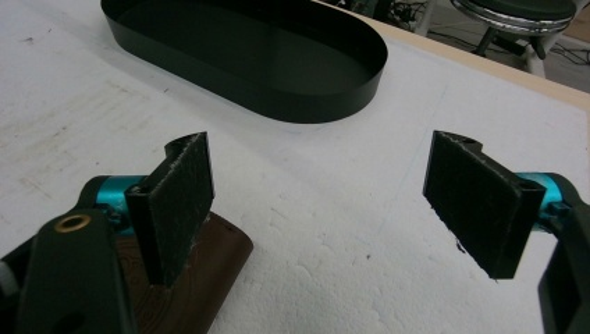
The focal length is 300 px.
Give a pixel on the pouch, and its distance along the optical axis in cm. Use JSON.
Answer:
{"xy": [201, 277], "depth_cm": 14.1}

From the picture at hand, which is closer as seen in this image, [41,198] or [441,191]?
[441,191]

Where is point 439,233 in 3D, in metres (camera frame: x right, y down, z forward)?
(0.091, 0.042, 0.191)

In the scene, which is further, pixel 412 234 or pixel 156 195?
pixel 412 234

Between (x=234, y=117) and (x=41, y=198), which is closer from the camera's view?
(x=41, y=198)

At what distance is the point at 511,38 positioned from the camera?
5.501ft

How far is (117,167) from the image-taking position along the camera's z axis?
205 millimetres

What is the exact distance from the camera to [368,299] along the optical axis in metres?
0.16

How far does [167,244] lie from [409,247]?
0.15 meters

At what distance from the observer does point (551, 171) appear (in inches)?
9.18

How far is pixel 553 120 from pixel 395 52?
161mm

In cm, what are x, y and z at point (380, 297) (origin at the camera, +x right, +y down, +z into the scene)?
(4.7, 7.1, 16.3)

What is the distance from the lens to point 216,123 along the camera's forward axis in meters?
0.24

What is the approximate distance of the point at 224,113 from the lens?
24.7cm

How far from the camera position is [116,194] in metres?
0.08

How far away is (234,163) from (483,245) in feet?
0.54

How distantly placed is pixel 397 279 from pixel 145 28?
0.34 metres

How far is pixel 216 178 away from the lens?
0.20 m
